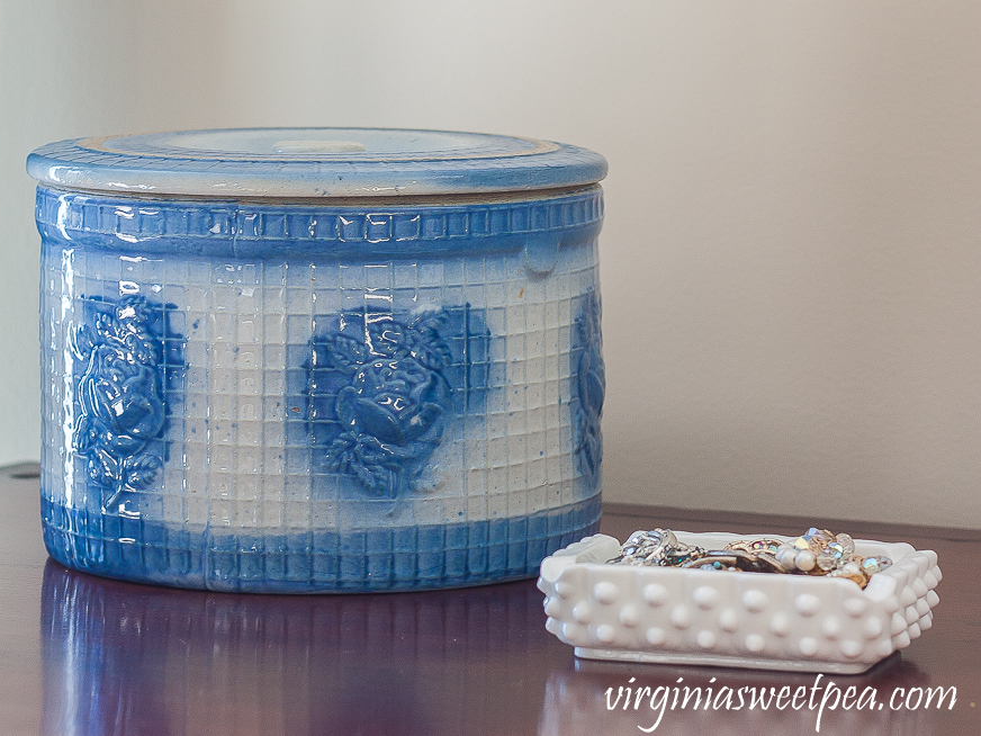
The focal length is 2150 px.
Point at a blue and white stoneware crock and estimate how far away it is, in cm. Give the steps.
Location: (321, 358)
Edge pixels: (46, 358), (600, 353)
Span in the image = sqrt((600 - 46)**2 + (358 - 353)**2) = 554 px
Real span ~ 18.7 cm
Depth = focal length * real span / span in the image = 2150 * 18.7 / 554 = 72.6 cm
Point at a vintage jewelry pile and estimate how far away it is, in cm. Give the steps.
Location: (756, 554)
Edge pixels: (610, 561), (889, 561)
Span in the image = 889 - 610 = 279 px
Real span ~ 8.8 cm
Depth = focal length * real span / span in the image = 2150 * 8.8 / 279 = 67.8 cm
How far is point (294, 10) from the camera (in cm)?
96.7
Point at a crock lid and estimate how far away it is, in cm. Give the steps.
Location: (312, 164)
Edge pixels: (28, 164), (604, 164)
Span in the image = 604 - 28 = 576 px
Real span ~ 19.5 cm
Depth = focal length * real span / span in the image = 2150 * 19.5 / 576 = 72.8 cm
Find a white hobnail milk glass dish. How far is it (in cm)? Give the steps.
Location: (737, 610)
Edge pixels: (545, 603), (929, 613)
Span in the image = sqrt((929 - 545)**2 + (613 - 603)**2) = 384 px
Real span ~ 11.8 cm
Depth = focal length * real span / span in the image = 2150 * 11.8 / 384 = 66.1 cm
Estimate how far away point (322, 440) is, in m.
0.717
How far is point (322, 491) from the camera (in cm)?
72.0
